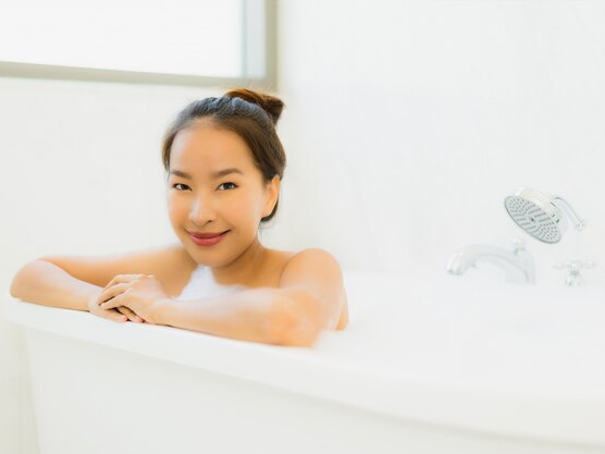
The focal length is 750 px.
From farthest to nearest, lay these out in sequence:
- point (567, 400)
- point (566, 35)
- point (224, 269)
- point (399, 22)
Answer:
1. point (399, 22)
2. point (566, 35)
3. point (224, 269)
4. point (567, 400)

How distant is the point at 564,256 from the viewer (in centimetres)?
162

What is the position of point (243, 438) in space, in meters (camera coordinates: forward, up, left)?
(1.02, -0.29, 0.08)

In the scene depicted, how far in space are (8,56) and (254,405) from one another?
45.4 inches

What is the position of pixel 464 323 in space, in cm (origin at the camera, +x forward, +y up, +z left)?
(159, -20, -34)

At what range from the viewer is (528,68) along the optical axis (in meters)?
1.64

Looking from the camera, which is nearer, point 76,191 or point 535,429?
point 535,429

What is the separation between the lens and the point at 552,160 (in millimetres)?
1619

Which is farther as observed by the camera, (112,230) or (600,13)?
(112,230)

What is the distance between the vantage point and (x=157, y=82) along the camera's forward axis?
197 cm

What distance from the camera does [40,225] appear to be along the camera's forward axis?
5.59ft

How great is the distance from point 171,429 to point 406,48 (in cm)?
116

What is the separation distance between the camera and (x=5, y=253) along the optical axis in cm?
164

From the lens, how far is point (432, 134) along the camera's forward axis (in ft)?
6.02

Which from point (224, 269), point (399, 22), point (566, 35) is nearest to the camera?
point (224, 269)

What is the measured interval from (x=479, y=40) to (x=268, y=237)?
2.81 feet

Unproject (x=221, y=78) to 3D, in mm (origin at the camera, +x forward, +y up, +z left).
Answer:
(2131, 417, 228)

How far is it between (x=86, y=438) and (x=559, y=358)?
0.83 meters

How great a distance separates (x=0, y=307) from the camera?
1.64 m

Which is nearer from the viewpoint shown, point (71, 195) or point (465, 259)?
point (465, 259)

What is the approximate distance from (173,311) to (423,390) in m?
0.42

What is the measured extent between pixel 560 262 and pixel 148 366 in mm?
836

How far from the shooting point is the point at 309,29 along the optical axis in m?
2.17
